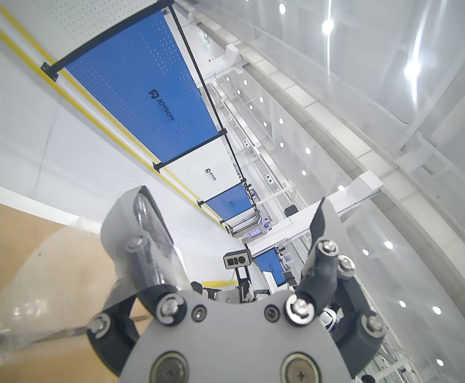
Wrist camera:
(1) Measured side to side, is the blue partition panel at column 120, row 79 larger than 2 m? Write 1 for yes and 0 for no.
Solution: 0
(2) Compute the real length of the blue partition panel at column 120, row 79. Roughly is fine. Use a full sentence.
Solution: Measured end to end, the blue partition panel at column 120, row 79 is approximately 1.4 m.
(3) Distance of the blue partition panel at column 120, row 79 from the lens? Roughly is fine. Use a full sentence.
Solution: The image puts the blue partition panel at column 120, row 79 at a depth of 1.6 m.
